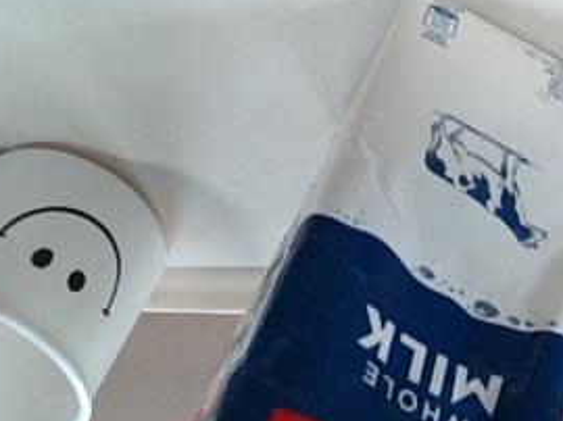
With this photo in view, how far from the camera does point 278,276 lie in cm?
17.7

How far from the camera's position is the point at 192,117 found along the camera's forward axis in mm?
329

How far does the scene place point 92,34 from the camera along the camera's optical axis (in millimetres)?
317

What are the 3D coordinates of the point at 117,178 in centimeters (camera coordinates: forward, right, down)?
(36.0, -6.7, -1.4)

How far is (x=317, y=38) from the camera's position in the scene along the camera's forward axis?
28.4 centimetres

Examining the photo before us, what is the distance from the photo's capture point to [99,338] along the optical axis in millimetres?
328

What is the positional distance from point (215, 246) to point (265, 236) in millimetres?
27

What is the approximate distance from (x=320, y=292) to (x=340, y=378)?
2.0 centimetres

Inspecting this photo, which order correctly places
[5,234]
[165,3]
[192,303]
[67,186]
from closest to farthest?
[165,3]
[5,234]
[67,186]
[192,303]

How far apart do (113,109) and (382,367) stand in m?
0.205

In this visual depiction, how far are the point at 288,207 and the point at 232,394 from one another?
0.190 meters

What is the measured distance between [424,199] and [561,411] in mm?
61

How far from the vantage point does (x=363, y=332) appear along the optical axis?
17.1 cm

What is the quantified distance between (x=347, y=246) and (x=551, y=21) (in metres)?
0.119

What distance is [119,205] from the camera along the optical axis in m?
0.353

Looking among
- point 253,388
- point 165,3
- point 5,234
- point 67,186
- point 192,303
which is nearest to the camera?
point 253,388

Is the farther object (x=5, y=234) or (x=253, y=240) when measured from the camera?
(x=253, y=240)

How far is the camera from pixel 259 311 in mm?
171

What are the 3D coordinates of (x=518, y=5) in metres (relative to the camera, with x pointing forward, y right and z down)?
(0.249, 0.075, -0.066)

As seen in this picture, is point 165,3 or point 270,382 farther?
point 165,3

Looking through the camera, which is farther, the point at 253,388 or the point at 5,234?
the point at 5,234

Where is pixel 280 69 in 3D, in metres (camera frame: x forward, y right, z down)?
(0.299, 0.000, -0.051)

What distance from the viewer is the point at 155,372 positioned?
1.530 ft
